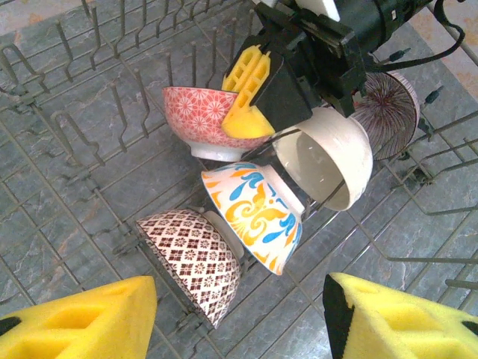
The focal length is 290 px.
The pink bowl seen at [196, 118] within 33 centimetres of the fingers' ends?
Yes
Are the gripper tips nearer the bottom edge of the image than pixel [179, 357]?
No
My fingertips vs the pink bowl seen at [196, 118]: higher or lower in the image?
Lower
